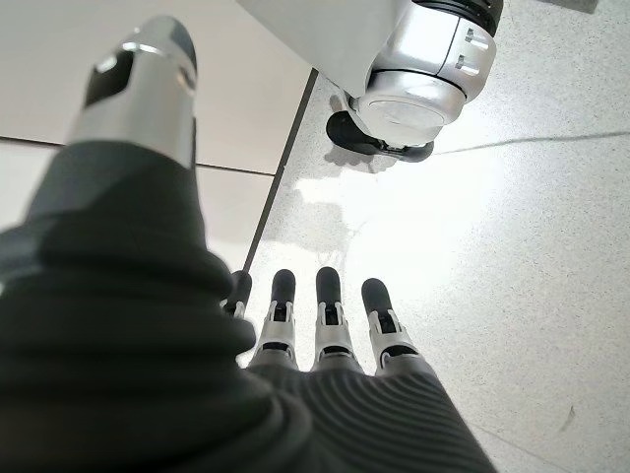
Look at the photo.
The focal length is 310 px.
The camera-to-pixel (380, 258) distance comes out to 593 mm.
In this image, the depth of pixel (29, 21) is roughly 159 mm.
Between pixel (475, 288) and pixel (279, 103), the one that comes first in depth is pixel (279, 103).
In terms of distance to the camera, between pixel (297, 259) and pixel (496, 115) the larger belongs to pixel (297, 259).
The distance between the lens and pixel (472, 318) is 558 mm.
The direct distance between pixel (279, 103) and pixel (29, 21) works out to 324 mm.
